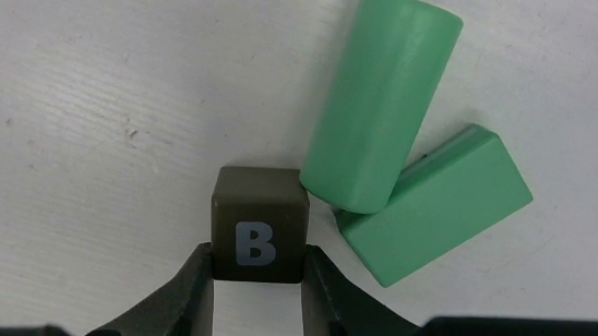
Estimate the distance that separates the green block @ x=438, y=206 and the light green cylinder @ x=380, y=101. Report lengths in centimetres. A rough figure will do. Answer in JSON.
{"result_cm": 4}
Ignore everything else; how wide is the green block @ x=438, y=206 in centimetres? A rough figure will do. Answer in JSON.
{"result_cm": 3}
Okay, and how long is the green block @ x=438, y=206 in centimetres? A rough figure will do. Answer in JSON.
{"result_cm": 6}
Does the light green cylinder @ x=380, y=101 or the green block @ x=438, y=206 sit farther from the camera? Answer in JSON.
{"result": "green block"}
